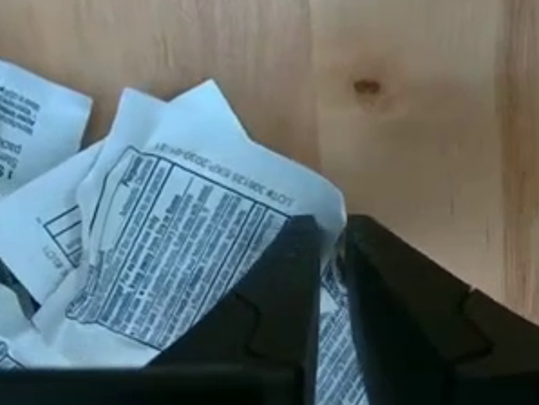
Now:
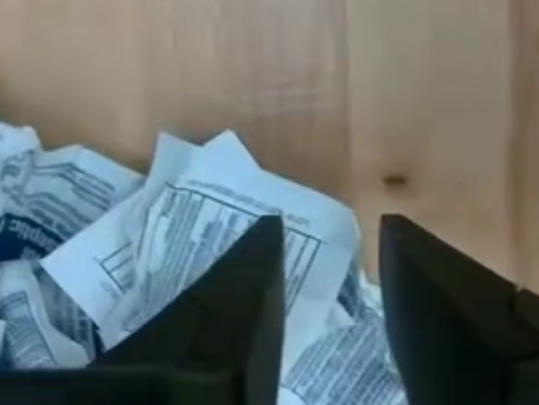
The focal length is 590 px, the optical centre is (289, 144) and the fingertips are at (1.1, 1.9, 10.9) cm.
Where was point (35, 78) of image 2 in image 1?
out of view
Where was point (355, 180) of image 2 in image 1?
[319, 90]
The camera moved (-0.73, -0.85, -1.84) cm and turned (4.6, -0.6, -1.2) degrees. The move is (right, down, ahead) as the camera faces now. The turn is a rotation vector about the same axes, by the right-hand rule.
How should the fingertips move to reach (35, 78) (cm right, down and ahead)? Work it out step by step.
Same point in image 1: out of view, so can't triangulate
Depth ≈ 13.1 cm
Right of the camera = (x - centre x) · depth / focal length = (35 - 289) · 13.1 / 590 = -5.6 cm
Down from the camera = (y - centre y) · depth / focal length = (78 - 144) · 13.1 / 590 = -1.5 cm
From the fingertips = (right, down, depth) - fingertips = (-5.6, -1.5, 13.1) - (1.1, 1.9, 10.9) = (-6.7, -3.4, 2.2) cm
If I closed now, would that point be between the fingertips? no
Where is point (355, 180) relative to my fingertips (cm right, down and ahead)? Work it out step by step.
Same point in image 1: (319, 90)
Lens distortion: small
With the camera's turn undone = (319, 90) rotated by (-4.6, 0.6, 1.2) degrees = (326, 138)
Disparity in y = 138 - 180 = -42 px
Pixels from centre = 138 - 144 = -6 px
Depth = (focal length · move down - pixels from centre · move ahead) / disparity = (590 · (-0.85) - (-6) · (-1.84)) / (-42) = (-501.5 - 11.04) / (-42) = -512.54 / (-42) = 12.2 cm
Right of the camera = (x - centre x) · depth / focal length = (355 - 289) · 12.2 / 590 = 1.4 cm
Down from the camera = (y - centre y) · depth / focal length = (180 - 144) · 12.2 / 590 = 0.7 cm
From the fingertips = (right, down, depth) - fingertips = (1.4, 0.7, 12.2) - (1.1, 1.9, 10.9) = (0.3, -1.2, 1.3) cm
If I closed now, would that point be between the fingertips? no
